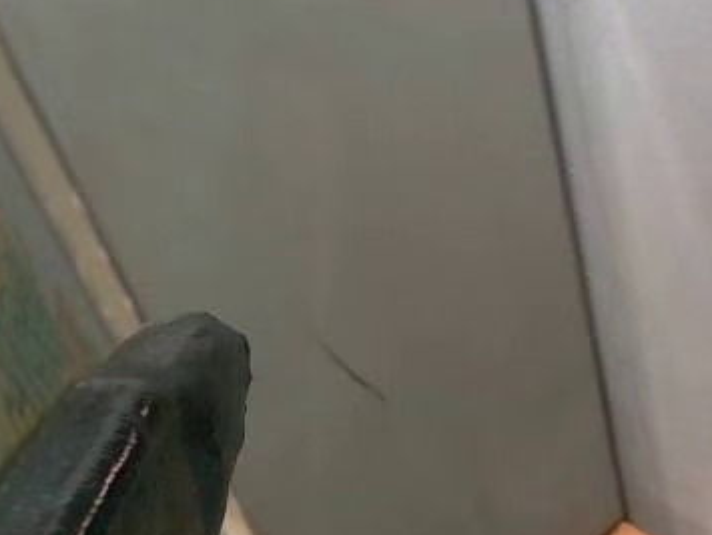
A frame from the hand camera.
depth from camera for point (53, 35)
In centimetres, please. 47.7 centimetres
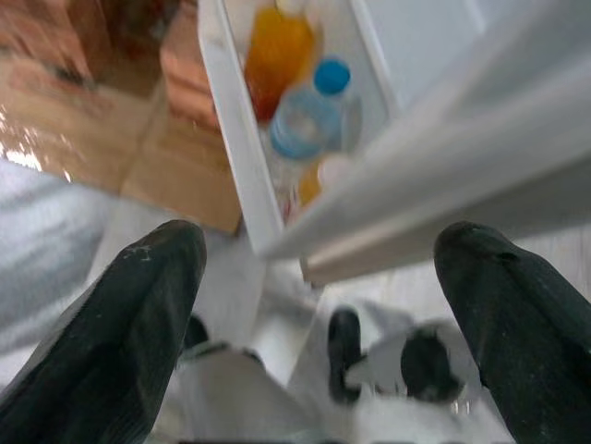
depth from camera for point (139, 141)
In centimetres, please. 73.9 centimetres
